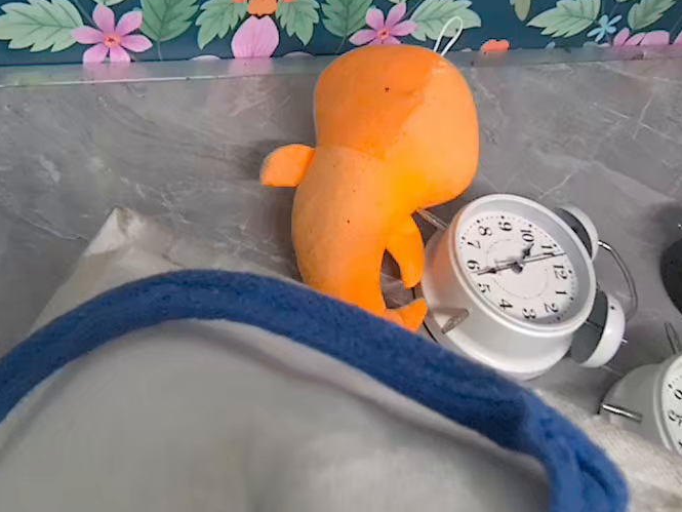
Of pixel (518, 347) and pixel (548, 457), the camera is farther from pixel (518, 347).
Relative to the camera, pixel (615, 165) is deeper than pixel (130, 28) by 0.104 metres.
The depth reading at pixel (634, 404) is 0.450 metres.
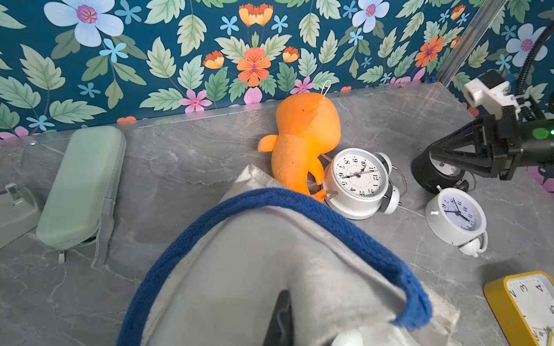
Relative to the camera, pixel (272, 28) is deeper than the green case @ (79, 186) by 0.084 metres.
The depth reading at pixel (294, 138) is 0.437 metres.
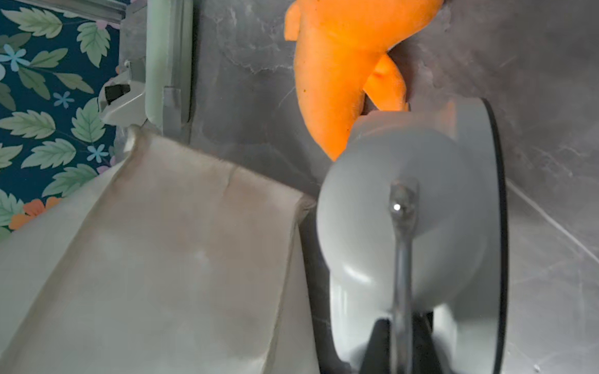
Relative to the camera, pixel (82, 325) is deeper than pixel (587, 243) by 0.077 metres.
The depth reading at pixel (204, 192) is 0.299 metres.
